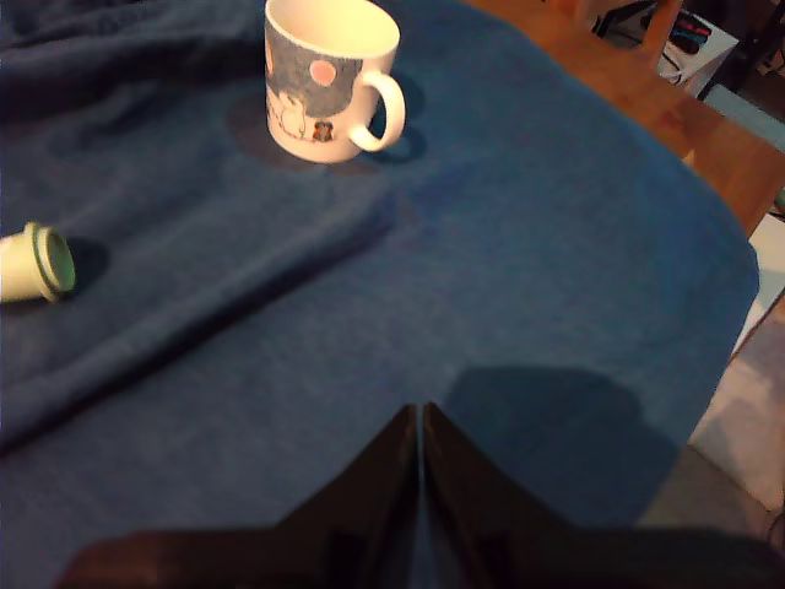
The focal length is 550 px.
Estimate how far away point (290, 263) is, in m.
0.29
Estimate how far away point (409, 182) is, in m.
0.36
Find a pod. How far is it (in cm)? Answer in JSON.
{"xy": [34, 260], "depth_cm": 24.1}
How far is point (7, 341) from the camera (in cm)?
24.3
